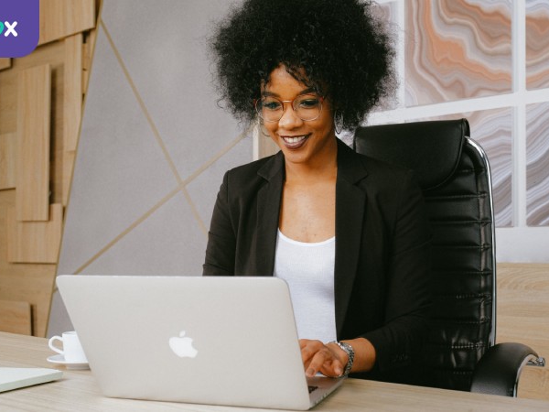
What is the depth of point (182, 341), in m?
0.96
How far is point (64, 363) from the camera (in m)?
1.31
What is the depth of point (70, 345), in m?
1.31
